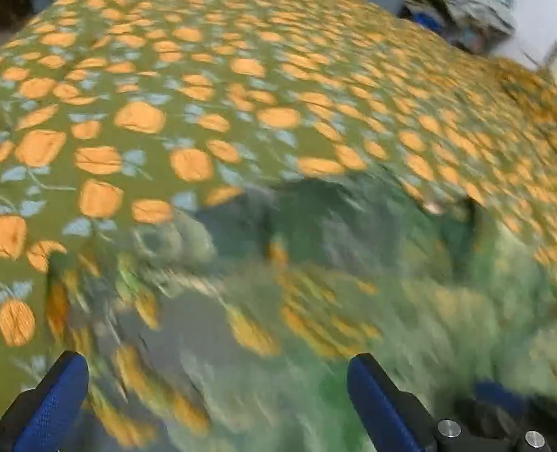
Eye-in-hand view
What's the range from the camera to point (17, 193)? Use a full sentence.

Point (17, 193) lies at roughly 208 mm from the camera.

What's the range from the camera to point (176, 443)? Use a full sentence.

Point (176, 443) lies at roughly 127 mm from the camera.

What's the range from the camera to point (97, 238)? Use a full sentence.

Point (97, 238) lies at roughly 213 mm from the camera.

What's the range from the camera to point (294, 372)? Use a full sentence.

Point (294, 372) lies at roughly 174 mm from the camera.

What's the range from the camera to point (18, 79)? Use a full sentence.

Point (18, 79) lies at roughly 296 mm from the camera.

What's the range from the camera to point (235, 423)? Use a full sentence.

Point (235, 423) lies at roughly 147 mm from the camera.

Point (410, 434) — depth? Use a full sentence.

The distance from the camera to point (410, 434) is 72 mm.

